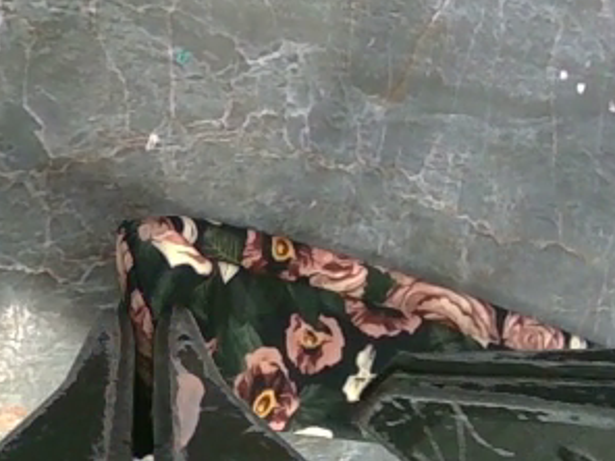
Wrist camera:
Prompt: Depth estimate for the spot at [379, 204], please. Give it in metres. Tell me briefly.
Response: The distance between the lens and the spot at [379, 204] is 0.219 metres.

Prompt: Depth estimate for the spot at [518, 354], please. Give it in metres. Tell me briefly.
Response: The distance between the lens and the spot at [518, 354] is 0.174 metres.

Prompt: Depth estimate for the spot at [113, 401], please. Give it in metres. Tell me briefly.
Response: The distance between the lens and the spot at [113, 401] is 0.100 metres.

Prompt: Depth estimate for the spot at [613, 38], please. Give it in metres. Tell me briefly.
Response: The distance between the lens and the spot at [613, 38] is 0.250 metres.

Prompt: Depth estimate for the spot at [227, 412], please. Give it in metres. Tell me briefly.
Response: The distance between the lens and the spot at [227, 412] is 0.098 metres.

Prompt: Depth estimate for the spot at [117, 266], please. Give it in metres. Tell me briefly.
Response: The distance between the lens and the spot at [117, 266] is 0.184 metres.

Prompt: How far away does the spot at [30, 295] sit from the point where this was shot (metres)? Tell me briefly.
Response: Looking through the camera, the spot at [30, 295] is about 0.175 metres away.

